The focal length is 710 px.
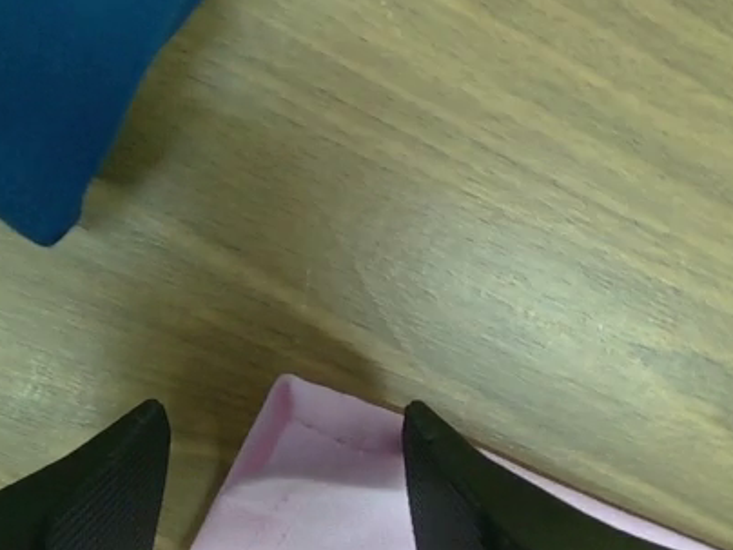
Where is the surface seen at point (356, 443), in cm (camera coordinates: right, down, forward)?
(-0.2, 3.9, 16.1)

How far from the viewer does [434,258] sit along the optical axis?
0.515ft

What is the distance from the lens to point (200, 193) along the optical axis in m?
0.15

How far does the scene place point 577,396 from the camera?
0.554 ft

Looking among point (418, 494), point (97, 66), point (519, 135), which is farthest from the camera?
point (519, 135)

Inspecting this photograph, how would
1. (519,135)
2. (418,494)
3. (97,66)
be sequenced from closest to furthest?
(97,66)
(418,494)
(519,135)

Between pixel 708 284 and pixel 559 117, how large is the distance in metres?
0.05

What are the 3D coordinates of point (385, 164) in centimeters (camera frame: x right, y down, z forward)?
(0.4, -2.3, 15.1)

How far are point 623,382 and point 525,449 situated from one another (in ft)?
0.09

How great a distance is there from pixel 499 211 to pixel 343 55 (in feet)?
0.15

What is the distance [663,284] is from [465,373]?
0.05m

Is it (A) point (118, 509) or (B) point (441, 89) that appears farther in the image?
(B) point (441, 89)

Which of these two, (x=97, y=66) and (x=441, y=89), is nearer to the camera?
(x=97, y=66)

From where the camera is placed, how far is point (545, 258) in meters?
0.16

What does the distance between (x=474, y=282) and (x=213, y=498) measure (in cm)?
7.7

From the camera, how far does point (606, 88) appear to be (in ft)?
0.52

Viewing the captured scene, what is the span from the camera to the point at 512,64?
0.15 meters

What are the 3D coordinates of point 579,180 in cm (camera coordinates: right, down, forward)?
(4.6, -2.0, 16.0)

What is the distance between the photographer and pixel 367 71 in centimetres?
14.8

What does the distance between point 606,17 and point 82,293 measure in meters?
0.12

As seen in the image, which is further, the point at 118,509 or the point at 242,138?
the point at 242,138

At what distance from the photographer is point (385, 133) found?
15.0cm

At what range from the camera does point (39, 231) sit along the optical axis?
112 millimetres
